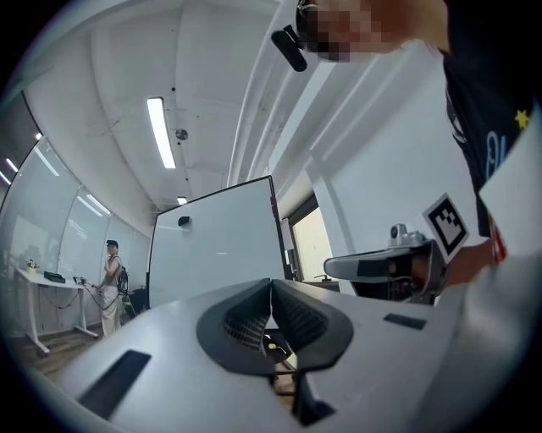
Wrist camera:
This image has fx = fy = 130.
the whiteboard @ column 217, row 245 camera range ... 759mm
point column 190, row 293 depth value ... 685mm
